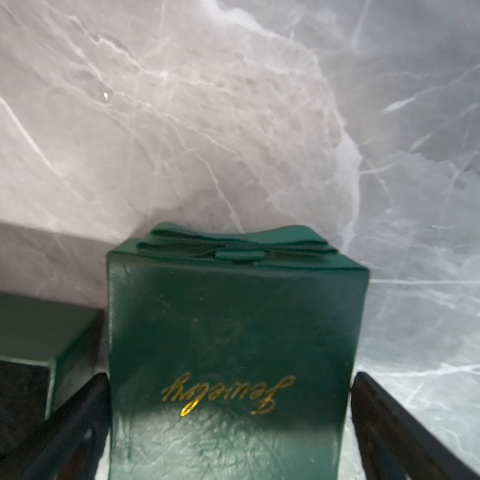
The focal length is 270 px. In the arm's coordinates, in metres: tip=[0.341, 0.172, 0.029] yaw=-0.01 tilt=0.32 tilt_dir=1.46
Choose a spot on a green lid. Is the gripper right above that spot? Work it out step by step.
Green lid: pixel (234, 333)
Spot straight below the gripper: (232, 387)
Offset right in the image: about 0.000 m
Offset up in the image: about 0.021 m
Image right, in the arm's axes = (cos(yaw), sin(yaw)) = (cos(-0.01), sin(-0.01)) = (1.000, -0.010)
Image up, in the arm's axes = (-sin(yaw), cos(yaw)) = (0.010, 1.000)
Move = offset right * image right + offset up * image up = 0.000 * (1.000, -0.010) + 0.021 * (0.010, 1.000) = (0.000, 0.021) m
New position = tip + move = (0.341, 0.172) + (0.000, 0.021) = (0.341, 0.193) m
Distance to move = sqrt(0.000^2 + 0.021^2) = 0.021 m
Lined up (within 0.02 m)? 0.021 >= 0.02, so no
